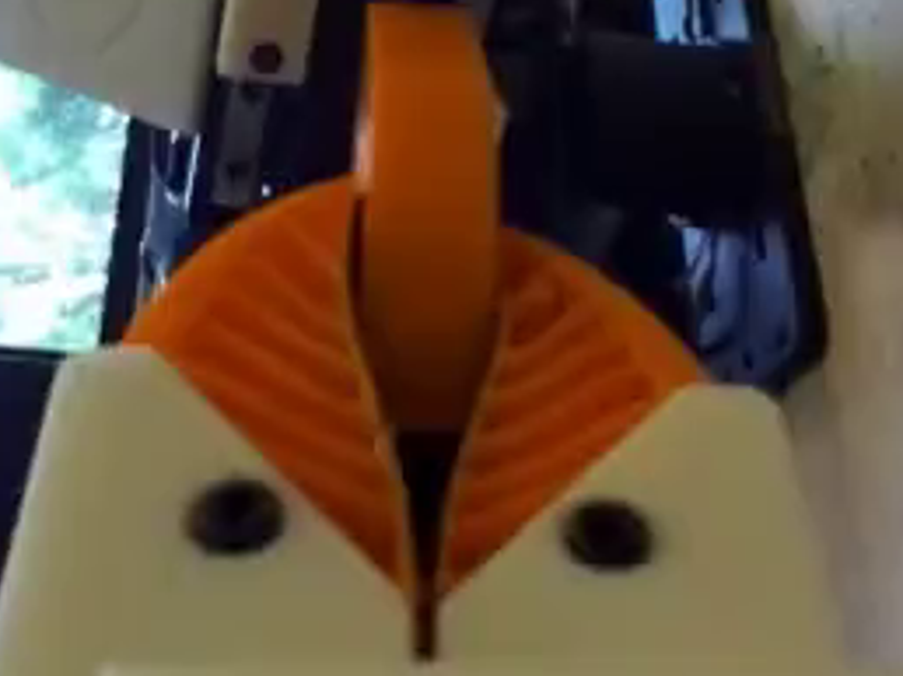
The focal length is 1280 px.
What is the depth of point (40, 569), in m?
0.137
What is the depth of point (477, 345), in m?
0.180
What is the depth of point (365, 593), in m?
0.135
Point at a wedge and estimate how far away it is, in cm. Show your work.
Position in the image: (428, 194)
Edge pixels: (358, 218), (498, 218)
Apparent span = 498 − 358 = 140 px
Physical span ≈ 2.0 cm
Distance from the camera = focal length × physical span ÷ apparent span = 1280 × 2.0 ÷ 140 = 18.3 cm
